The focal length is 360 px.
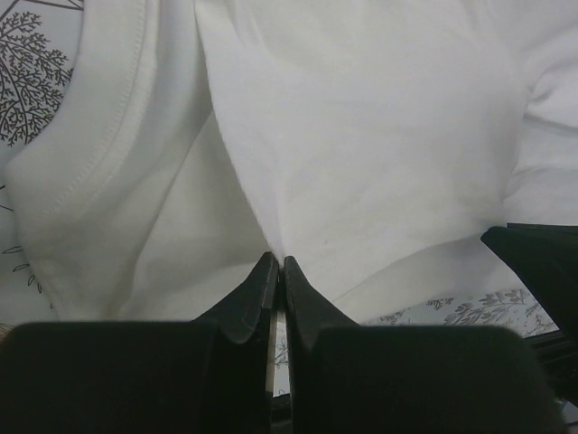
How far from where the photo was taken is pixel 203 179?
0.518 ft

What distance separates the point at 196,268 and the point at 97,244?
0.045 m

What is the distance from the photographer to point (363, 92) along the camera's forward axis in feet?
0.581

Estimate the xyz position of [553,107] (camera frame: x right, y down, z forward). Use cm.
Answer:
(18.5, -7.7, 23.8)

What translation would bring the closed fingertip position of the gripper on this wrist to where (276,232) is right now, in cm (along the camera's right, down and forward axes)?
(-0.1, -1.2, 2.6)

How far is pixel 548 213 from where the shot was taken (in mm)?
289

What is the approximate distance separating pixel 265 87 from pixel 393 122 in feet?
0.246

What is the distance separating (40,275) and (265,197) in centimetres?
10.3

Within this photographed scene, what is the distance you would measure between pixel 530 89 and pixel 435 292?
0.485 feet

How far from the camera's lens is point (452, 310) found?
0.936 ft

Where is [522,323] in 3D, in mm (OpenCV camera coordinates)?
(236, 101, 343)

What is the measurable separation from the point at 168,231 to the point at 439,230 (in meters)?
0.159

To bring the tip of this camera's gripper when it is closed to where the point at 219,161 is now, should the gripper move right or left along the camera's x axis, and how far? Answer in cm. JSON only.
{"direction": "left", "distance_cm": 2.6}

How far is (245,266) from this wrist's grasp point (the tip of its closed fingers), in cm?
3.6

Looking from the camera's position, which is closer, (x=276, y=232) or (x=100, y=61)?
(x=100, y=61)

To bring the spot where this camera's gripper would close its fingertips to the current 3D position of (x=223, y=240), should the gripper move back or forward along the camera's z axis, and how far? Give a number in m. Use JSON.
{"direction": "forward", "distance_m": 0.021}

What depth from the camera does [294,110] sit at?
0.166 meters

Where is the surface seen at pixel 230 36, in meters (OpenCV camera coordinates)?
(-0.021, -0.075, 0.144)

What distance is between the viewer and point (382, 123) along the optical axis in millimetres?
187

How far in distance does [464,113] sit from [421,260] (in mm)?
95

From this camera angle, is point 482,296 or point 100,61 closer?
point 100,61

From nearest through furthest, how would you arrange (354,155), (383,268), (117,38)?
(117,38) < (354,155) < (383,268)

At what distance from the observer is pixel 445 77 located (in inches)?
7.53

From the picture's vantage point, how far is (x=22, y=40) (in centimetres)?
12.1

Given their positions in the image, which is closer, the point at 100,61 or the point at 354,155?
the point at 100,61

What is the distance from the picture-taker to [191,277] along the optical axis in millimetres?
173

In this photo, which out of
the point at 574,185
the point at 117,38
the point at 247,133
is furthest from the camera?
the point at 574,185
